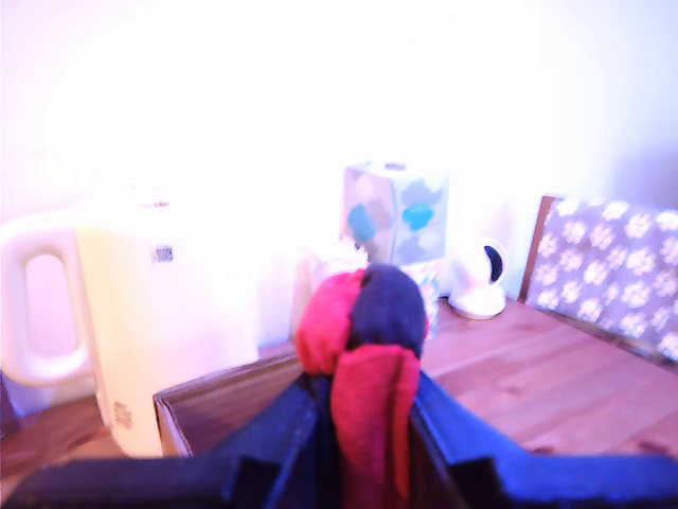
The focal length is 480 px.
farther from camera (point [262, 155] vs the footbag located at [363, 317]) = Point [262, 155]
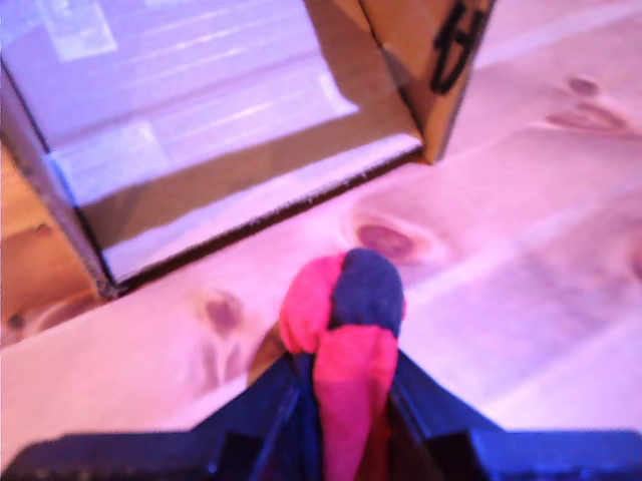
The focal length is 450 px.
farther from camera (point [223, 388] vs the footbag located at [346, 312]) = Point [223, 388]
